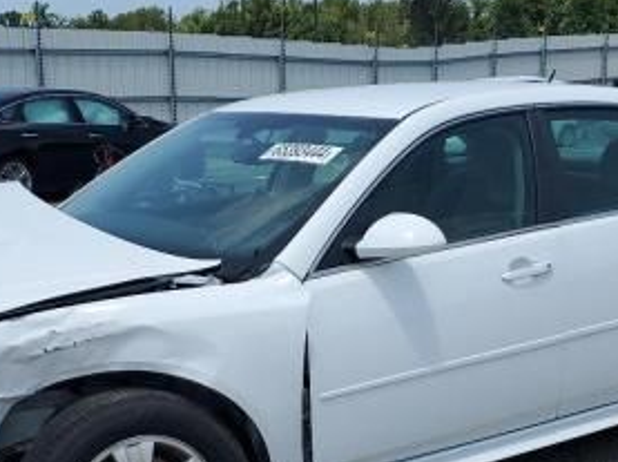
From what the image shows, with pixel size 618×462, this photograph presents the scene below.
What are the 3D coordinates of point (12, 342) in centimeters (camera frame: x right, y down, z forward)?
(-84, 31, 316)

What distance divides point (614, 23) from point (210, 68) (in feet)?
136

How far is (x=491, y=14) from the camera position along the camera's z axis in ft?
230

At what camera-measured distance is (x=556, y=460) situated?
4.83 metres

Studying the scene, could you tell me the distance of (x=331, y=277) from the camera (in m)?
3.68

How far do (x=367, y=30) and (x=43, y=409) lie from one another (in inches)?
2794

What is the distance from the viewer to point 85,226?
13.4 ft

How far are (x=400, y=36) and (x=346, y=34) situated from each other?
32.7ft

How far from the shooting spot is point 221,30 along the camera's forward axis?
62.7 metres

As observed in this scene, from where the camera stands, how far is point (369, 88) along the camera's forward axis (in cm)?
490

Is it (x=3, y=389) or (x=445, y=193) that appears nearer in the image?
(x=3, y=389)

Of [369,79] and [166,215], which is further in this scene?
[369,79]

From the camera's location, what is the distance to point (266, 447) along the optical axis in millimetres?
3530

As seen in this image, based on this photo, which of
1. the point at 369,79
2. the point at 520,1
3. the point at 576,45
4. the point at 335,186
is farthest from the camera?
the point at 520,1

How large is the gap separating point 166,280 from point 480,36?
71478 mm

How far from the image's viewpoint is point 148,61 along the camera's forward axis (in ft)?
78.0

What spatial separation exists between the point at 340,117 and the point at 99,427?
167 centimetres

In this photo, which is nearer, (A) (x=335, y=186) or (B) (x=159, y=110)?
(A) (x=335, y=186)

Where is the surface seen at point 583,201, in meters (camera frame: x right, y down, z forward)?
(1.06, -0.11, 4.42)

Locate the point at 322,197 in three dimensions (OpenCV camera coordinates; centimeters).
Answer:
(4, -11, 386)

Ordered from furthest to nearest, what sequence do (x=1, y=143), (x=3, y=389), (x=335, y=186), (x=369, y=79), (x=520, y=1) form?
(x=520, y=1) → (x=369, y=79) → (x=1, y=143) → (x=335, y=186) → (x=3, y=389)

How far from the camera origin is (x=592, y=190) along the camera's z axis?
14.7ft

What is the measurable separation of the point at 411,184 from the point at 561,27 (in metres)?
61.8
